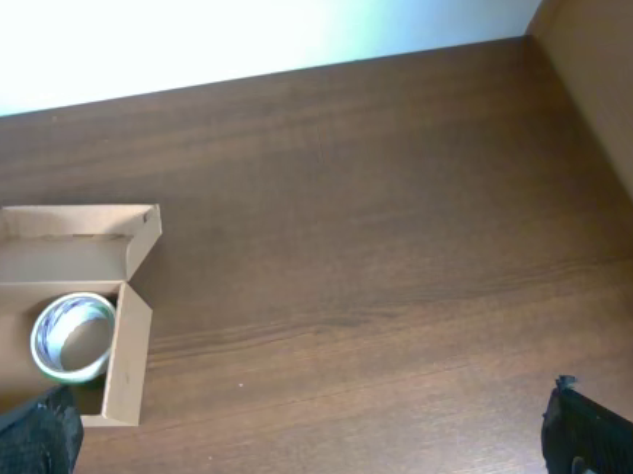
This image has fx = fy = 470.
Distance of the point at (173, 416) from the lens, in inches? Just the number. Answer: 20.5
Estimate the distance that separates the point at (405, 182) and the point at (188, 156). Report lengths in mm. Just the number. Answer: 312
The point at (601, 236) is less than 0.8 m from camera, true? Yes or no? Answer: yes
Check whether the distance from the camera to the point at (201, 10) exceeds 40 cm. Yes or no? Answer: yes
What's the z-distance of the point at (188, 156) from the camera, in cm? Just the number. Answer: 67.6
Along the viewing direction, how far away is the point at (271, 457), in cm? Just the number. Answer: 50.6
